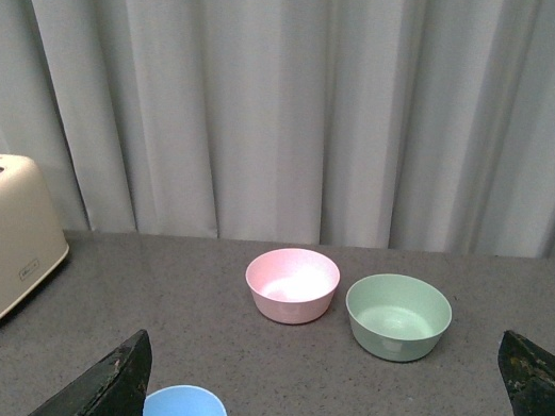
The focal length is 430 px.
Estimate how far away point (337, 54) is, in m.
0.573
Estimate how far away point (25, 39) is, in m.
0.570
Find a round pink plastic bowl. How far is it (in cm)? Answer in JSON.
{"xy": [292, 281], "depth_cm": 59.4}
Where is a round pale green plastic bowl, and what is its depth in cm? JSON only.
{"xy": [401, 316], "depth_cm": 52.8}
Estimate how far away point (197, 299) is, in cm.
57.1
